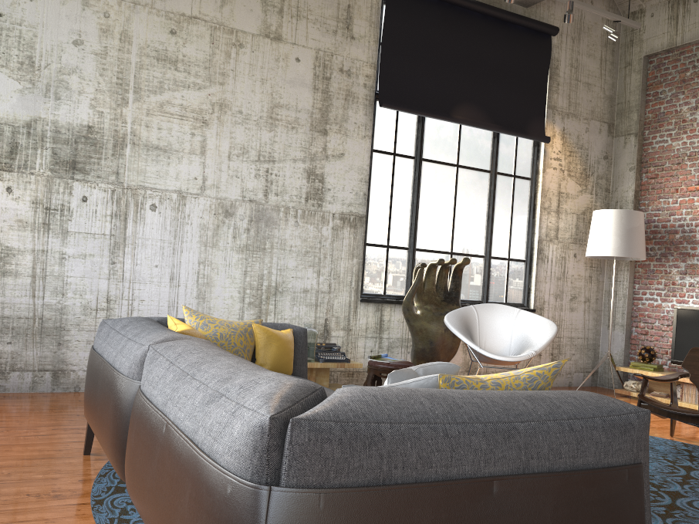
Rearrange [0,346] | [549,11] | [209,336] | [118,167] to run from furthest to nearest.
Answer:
[549,11] → [118,167] → [0,346] → [209,336]

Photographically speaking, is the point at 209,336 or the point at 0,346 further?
the point at 0,346

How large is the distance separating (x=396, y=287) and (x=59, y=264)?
3559 mm

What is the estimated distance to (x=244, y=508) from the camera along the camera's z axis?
1522 millimetres

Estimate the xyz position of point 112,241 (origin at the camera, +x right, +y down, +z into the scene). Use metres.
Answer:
(-2.13, -0.19, 6.11)

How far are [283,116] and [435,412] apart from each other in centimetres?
554

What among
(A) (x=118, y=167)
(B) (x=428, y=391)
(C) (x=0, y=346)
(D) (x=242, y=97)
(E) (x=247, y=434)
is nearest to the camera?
(E) (x=247, y=434)

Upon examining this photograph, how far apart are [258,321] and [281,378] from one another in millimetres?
2284

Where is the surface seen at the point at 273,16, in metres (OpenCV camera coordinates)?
(-0.76, -2.45, 6.85)

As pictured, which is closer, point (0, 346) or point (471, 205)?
point (0, 346)

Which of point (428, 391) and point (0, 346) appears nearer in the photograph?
point (428, 391)

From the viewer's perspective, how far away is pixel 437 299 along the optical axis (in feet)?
23.9

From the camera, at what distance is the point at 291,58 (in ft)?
22.8

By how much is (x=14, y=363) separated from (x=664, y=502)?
16.4 ft

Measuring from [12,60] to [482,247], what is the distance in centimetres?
536

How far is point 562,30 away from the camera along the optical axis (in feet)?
28.8

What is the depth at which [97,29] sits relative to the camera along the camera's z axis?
6037 millimetres

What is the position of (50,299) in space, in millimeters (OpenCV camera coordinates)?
(-2581, 320, 5859)

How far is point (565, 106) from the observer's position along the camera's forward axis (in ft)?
29.0

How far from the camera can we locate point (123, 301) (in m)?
6.16

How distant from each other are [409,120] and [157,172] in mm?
2973

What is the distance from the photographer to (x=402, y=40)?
7.58 m

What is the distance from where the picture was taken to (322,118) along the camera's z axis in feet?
23.4
